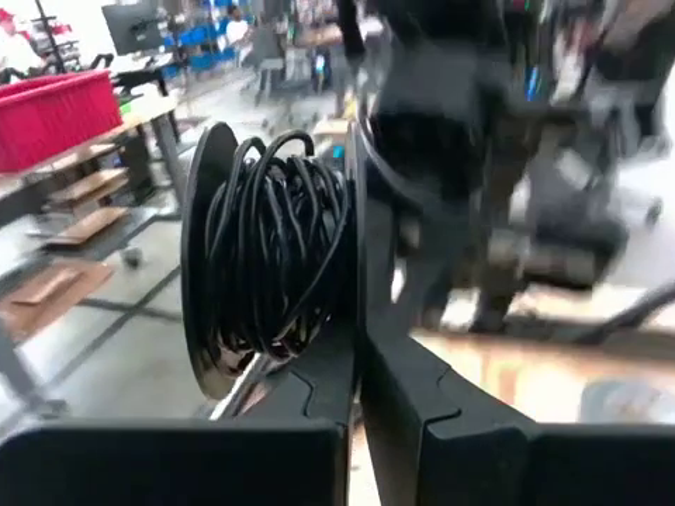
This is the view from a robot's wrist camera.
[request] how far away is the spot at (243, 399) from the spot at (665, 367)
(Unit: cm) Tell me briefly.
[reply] About 66.3cm, straight-line.
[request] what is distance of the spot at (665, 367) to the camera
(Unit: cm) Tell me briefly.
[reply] 71.9cm, roughly.
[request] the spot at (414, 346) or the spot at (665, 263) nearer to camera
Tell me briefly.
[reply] Should be the spot at (414, 346).
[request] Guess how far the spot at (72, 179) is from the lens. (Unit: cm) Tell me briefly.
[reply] About 238.7cm from the camera.
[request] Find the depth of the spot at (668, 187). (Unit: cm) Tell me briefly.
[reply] About 293.4cm.
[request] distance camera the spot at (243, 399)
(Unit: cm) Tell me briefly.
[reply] About 74.2cm.
